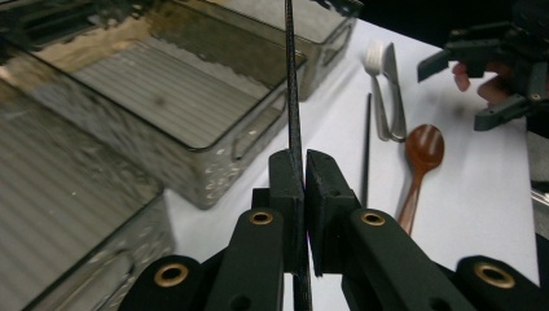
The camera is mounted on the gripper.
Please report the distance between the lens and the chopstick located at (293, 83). 14.2 cm.
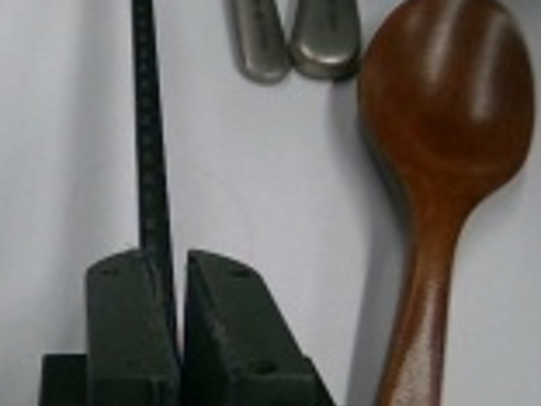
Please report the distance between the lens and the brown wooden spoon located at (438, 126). 17.4 cm.
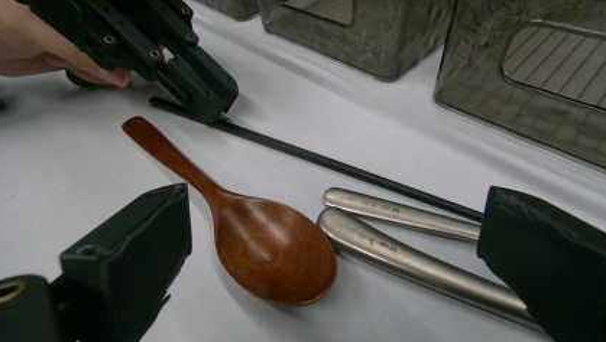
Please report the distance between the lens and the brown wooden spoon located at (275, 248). 12.5 cm.
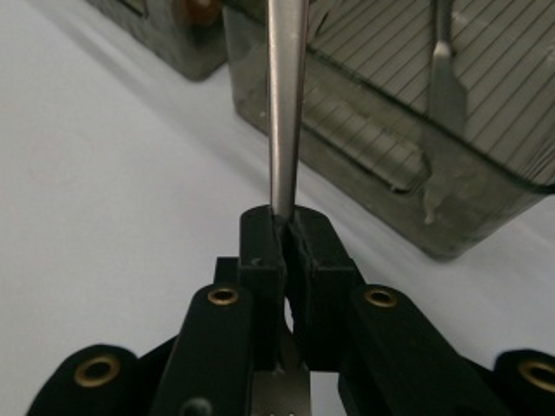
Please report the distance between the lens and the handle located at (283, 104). 8.6 cm.
